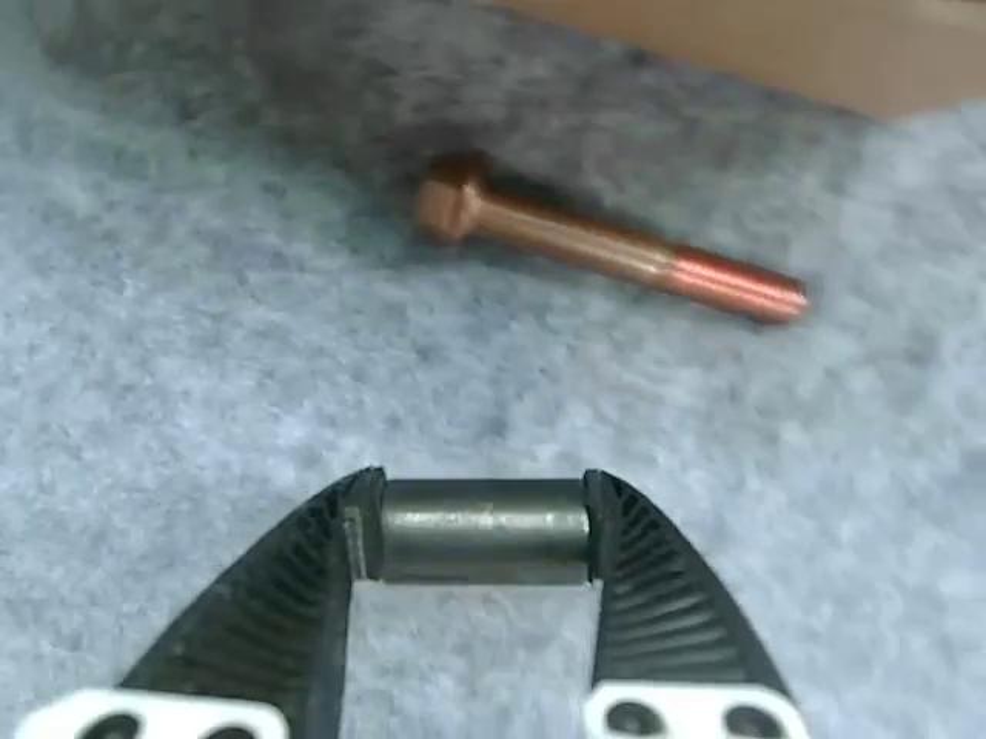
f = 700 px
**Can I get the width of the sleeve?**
0.016 meters

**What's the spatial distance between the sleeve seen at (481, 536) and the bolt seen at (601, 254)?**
0.054 meters

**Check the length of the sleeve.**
0.032 meters

